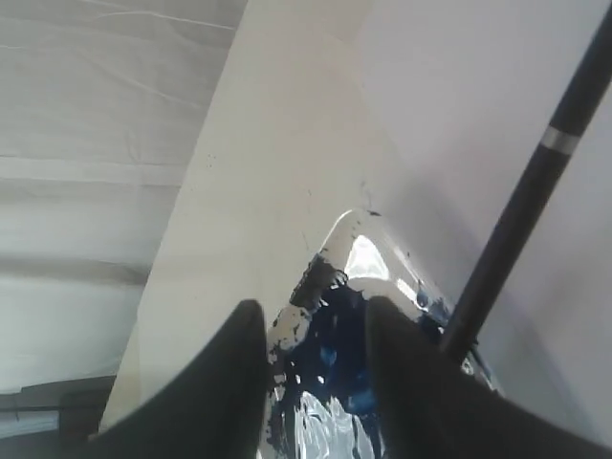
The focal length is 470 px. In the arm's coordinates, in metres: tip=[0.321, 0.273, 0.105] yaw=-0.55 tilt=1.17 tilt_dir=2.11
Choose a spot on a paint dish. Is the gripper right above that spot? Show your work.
Paint dish: pixel (321, 416)
Spot straight below the gripper: (576, 322)
Offset right in the picture ~ -0.170 m
Offset up in the picture ~ -0.084 m
Picture right, in the arm's axes = (cos(yaw), sin(yaw)) = (cos(-0.55), sin(-0.55)) = (0.853, -0.523)
Picture up, in the arm's axes = (-sin(yaw), cos(yaw)) = (0.523, 0.853)
Move = offset right * picture right + offset up * picture up = -0.170 * (0.853, -0.523) + (-0.084) * (0.523, 0.853) = (-0.189, 0.017) m
New position = tip + move = (0.321, 0.273) + (-0.189, 0.017) = (0.132, 0.290) m
Length of the move = sqrt((-0.189)**2 + 0.017**2) = 0.190 m
Lined up (within 0.02 m)? 0.190 >= 0.02, so no
